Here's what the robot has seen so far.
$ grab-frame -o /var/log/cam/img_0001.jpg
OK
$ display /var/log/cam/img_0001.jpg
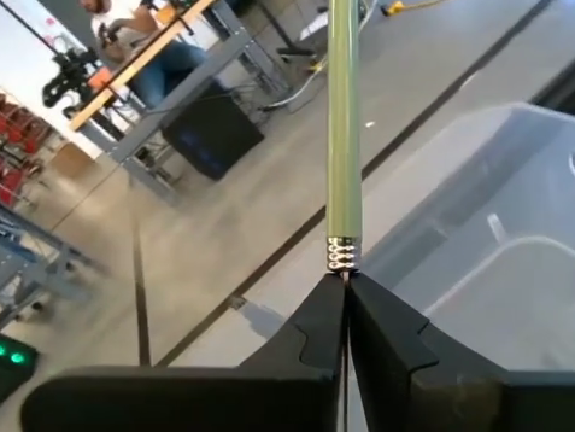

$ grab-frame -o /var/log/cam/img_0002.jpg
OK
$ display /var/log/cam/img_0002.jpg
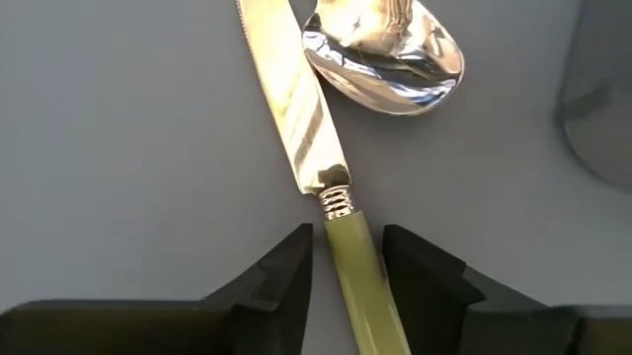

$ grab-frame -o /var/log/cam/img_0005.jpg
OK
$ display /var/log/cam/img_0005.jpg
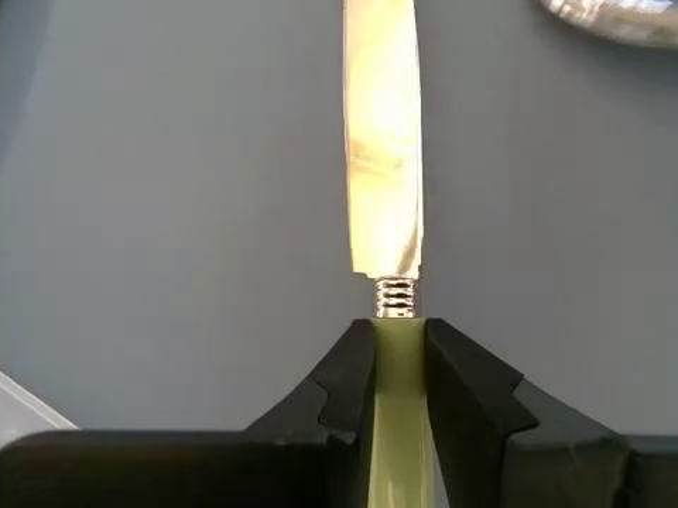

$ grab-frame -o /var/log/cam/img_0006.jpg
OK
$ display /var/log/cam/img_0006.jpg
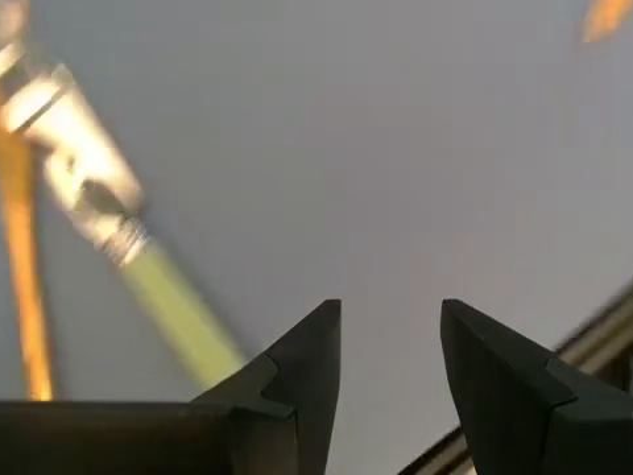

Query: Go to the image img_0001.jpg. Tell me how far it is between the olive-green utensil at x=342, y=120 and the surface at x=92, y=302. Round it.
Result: 2.9 m
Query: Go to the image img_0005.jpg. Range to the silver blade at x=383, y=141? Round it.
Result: 0.1 m
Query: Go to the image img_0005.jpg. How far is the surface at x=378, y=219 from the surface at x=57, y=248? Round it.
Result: 0.1 m
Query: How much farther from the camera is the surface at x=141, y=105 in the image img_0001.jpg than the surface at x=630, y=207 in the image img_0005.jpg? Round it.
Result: 2.6 m
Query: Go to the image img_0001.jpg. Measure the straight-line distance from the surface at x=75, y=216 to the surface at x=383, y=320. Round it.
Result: 4.6 m
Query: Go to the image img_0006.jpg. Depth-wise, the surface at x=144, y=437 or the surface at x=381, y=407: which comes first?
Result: the surface at x=144, y=437
